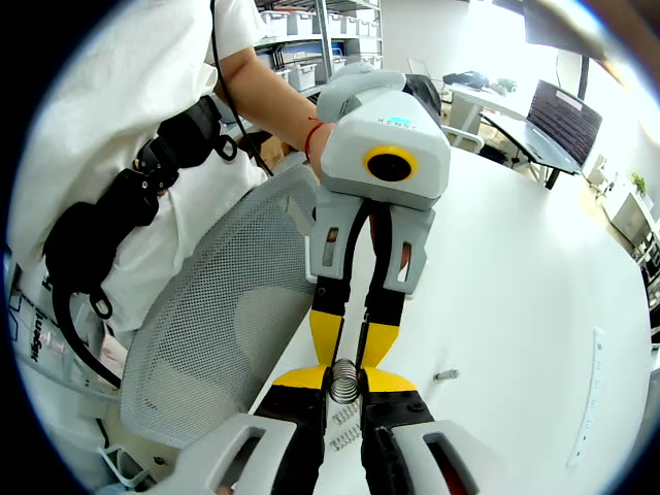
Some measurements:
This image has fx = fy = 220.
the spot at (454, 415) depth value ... 20.4 cm
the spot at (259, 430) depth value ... 4.8 cm
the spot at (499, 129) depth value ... 46.8 cm
